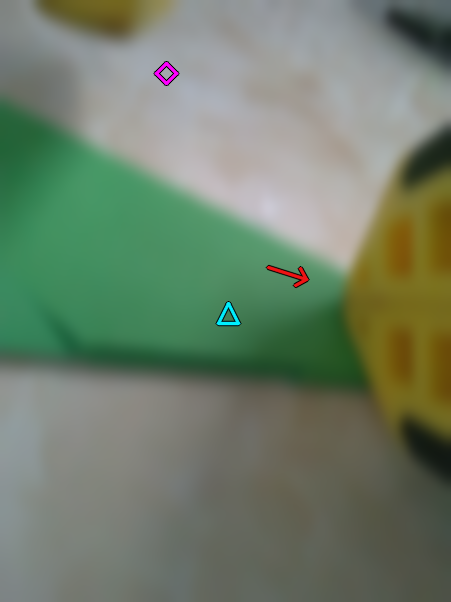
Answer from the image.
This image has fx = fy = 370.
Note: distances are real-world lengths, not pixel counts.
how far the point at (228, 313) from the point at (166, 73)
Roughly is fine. 13 cm
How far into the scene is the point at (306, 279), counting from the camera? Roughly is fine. 9 cm
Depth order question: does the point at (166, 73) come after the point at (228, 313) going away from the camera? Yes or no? yes
